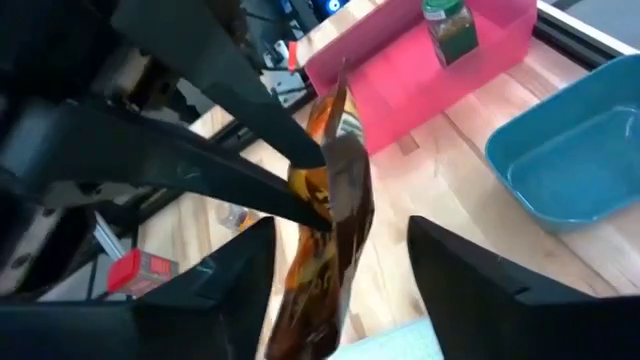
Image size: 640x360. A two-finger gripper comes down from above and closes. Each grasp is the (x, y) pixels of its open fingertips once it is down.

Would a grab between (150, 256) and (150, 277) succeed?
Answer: No

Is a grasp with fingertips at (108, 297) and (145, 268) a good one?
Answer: No

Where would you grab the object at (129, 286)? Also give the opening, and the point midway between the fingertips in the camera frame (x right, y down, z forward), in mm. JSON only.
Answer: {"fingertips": [[143, 247], [148, 293]], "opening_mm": 88, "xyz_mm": [-265, 139, 498]}

